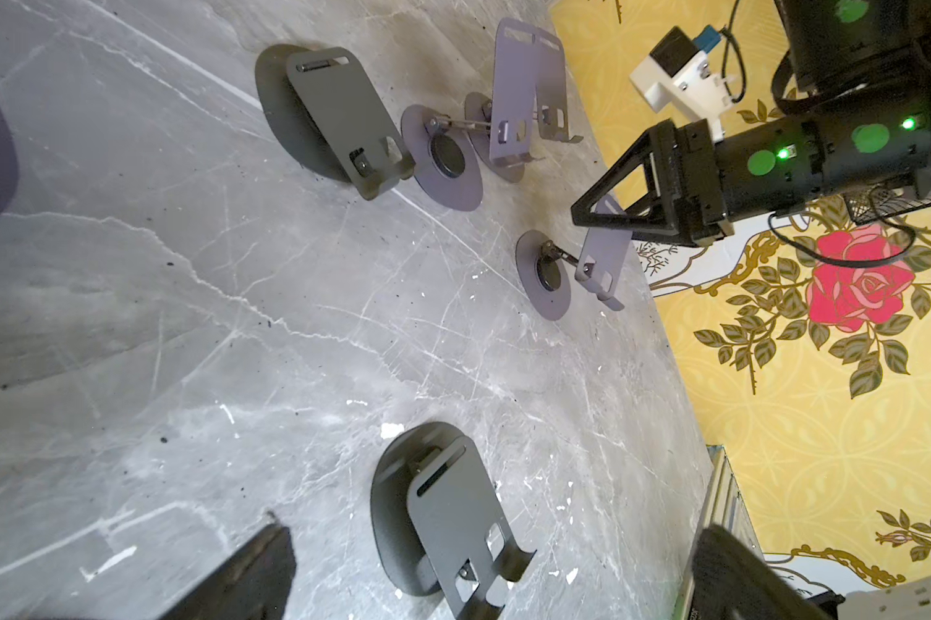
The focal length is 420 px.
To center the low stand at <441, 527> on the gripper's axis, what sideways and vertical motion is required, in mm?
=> left 24, down 103
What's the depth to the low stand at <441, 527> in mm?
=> 217
